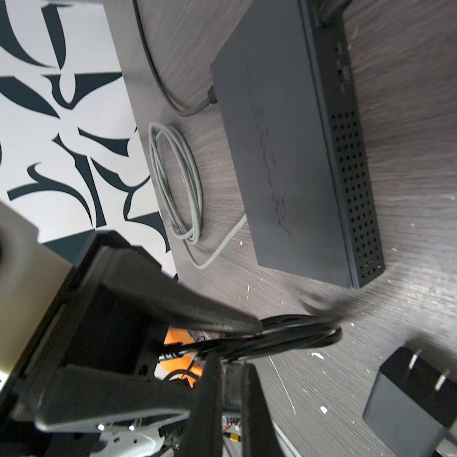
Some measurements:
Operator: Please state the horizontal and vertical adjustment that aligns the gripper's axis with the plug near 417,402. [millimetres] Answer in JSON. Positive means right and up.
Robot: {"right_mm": 88, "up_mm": -41}
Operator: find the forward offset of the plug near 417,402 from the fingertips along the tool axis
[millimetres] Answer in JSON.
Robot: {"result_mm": 15}
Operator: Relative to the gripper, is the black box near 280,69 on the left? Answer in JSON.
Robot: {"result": false}
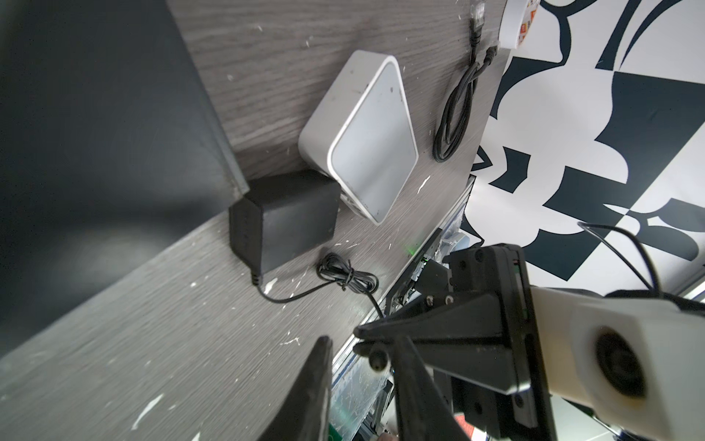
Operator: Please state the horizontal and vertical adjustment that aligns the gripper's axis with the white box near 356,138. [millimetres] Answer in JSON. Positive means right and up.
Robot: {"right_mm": -1, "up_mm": 61}
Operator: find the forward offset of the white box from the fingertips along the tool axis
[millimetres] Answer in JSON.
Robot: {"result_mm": 74}
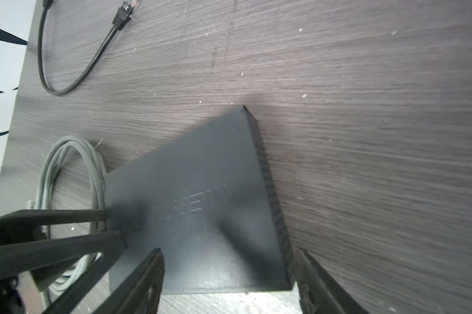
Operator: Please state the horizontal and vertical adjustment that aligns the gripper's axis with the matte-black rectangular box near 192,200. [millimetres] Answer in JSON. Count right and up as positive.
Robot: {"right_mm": -25, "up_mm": 1}
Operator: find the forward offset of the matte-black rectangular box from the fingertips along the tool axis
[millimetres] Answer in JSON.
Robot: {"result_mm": 39}
